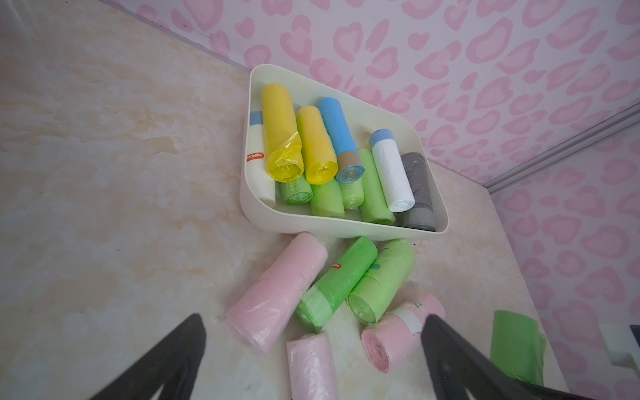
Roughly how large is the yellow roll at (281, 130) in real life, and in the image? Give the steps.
Physical size ≈ 13.9 cm
Opposite edges: (277, 83), (286, 182)
Size in pixels = √((286 − 277)² + (182 − 83)²) = 99 px
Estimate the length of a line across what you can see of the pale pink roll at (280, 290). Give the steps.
Physical size ≈ 5.0 cm
Opposite edges: (261, 276), (297, 303)
Size in pixels = √((297 − 261)² + (303 − 276)²) = 45 px
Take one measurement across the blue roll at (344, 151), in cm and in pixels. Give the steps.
Physical size ≈ 15.1 cm
Opposite edges: (330, 97), (352, 182)
Size in pixels = √((352 − 330)² + (182 − 97)²) = 88 px
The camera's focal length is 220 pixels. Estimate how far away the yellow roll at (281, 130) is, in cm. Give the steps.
Depth = focal length × physical size / size in pixels = 220 × 13.9 / 99 = 30.9 cm
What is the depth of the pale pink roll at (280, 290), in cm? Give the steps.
Depth = focal length × physical size / size in pixels = 220 × 5.0 / 45 = 24.4 cm
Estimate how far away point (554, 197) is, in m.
0.60
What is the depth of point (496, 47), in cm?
42.5
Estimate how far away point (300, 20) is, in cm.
40.6
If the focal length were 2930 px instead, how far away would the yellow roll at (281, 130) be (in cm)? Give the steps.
Depth = focal length × physical size / size in pixels = 2930 × 13.9 / 99 = 411.4 cm
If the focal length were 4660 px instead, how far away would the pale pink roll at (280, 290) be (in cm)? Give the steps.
Depth = focal length × physical size / size in pixels = 4660 × 5.0 / 45 = 517.8 cm
